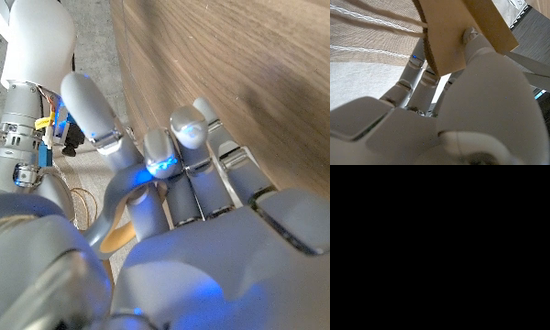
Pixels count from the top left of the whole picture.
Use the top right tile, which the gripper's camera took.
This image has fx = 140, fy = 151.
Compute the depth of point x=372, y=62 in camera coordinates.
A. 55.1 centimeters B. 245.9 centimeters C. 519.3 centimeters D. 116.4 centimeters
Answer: A. 55.1 centimeters
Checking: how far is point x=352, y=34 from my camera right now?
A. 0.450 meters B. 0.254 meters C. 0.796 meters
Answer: A. 0.450 meters
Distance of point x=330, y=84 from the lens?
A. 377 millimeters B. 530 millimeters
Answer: B. 530 millimeters
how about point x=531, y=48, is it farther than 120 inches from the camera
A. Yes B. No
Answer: B. No
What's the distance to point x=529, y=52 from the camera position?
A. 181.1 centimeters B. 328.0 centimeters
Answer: A. 181.1 centimeters
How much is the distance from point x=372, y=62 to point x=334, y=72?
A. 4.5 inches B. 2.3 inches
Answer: A. 4.5 inches
